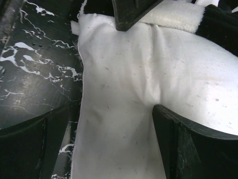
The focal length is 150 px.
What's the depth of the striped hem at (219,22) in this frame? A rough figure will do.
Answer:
6in.
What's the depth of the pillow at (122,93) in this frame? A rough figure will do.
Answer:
6in.
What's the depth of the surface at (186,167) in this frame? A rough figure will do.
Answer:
3in.
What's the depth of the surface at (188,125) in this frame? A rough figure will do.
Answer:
4in.
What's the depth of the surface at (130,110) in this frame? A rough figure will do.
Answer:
6in.
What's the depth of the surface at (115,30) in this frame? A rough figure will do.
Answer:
7in.
